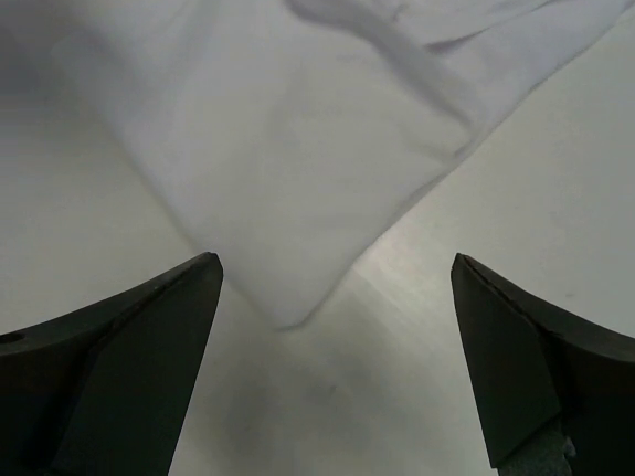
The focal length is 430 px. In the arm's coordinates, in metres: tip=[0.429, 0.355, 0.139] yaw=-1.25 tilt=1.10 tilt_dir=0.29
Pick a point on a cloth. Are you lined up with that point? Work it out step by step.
Cloth: pixel (281, 101)
Spot straight below the gripper: (332, 285)
Offset right in the image ≈ -0.036 m
Offset up in the image ≈ 0.117 m
Image right, in the arm's axes = (cos(yaw), sin(yaw)) = (cos(-1.25), sin(-1.25)) = (0.315, -0.949)
Image up, in the arm's axes = (-sin(yaw), cos(yaw)) = (0.949, 0.315)
Move = offset right × image right + offset up × image up = -0.036 × (0.315, -0.949) + 0.117 × (0.949, 0.315) = (0.100, 0.071) m
New position = tip + move = (0.429, 0.355) + (0.100, 0.071) = (0.529, 0.426) m
Distance to move = √(0.100² + 0.071²) = 0.123 m
Lined up (within 0.02 m)? 0.123 ≥ 0.02, so no
